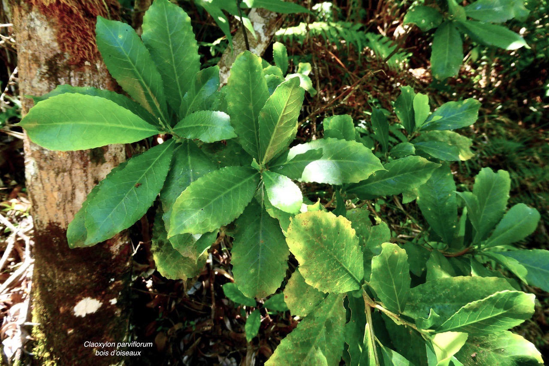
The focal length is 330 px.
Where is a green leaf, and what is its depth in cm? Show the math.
Location: (82, 123)
Opposite edges: (21, 121), (158, 130)
Size in pixels = √((158 - 21)² + (130 - 121)²) = 137 px
Actual size ≈ 14.0 cm
Distance = focal length × actual size / size in pixels = 330 × 14.0 / 137 = 33.7 cm
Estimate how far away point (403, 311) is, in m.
0.372
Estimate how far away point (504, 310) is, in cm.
31.6
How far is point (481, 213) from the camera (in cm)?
50.2
